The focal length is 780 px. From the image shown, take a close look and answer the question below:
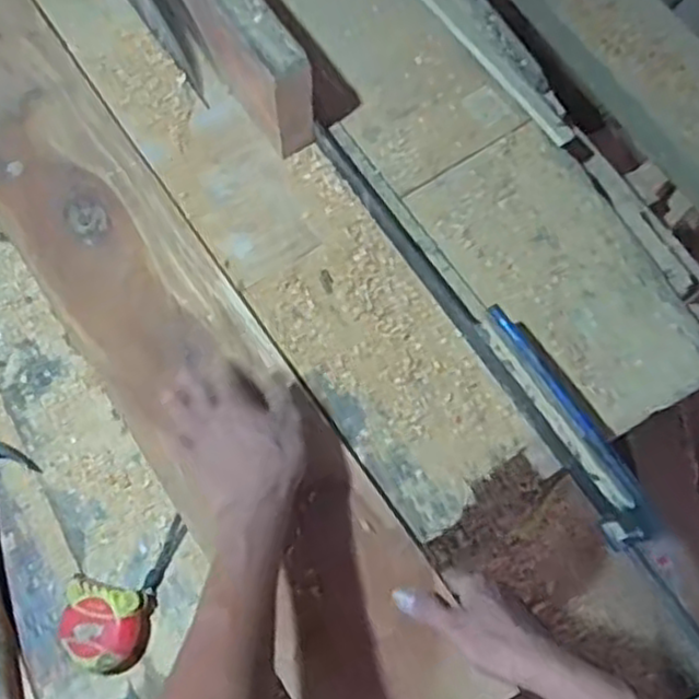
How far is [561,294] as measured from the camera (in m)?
0.816

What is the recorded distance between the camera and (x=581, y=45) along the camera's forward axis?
41.88 inches

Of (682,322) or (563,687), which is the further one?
(682,322)

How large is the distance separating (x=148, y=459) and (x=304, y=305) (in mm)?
220

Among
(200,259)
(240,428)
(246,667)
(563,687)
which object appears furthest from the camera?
(200,259)

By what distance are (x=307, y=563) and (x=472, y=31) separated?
63.0 centimetres

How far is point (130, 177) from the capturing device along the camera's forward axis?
832mm

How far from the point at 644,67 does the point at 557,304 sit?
0.439m

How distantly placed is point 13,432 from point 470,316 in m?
0.470

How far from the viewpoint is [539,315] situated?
81.0 cm

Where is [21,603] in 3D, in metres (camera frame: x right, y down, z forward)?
(-0.304, 0.234, 0.727)

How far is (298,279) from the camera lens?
0.822m

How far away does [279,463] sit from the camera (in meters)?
0.624

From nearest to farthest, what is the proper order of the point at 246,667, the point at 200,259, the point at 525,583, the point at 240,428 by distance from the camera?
the point at 246,667
the point at 240,428
the point at 200,259
the point at 525,583

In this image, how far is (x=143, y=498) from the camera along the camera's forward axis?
74.8cm

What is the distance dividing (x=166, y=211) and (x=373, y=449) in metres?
0.333

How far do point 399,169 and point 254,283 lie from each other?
207 millimetres

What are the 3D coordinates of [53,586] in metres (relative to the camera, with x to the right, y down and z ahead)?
(-0.276, 0.221, 0.732)

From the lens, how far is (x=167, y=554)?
734 millimetres

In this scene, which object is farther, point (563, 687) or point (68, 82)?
point (68, 82)

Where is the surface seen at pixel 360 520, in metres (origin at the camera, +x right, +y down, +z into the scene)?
(0.010, 0.158, 0.729)

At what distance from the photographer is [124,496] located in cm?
74.8

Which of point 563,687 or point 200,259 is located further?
point 200,259
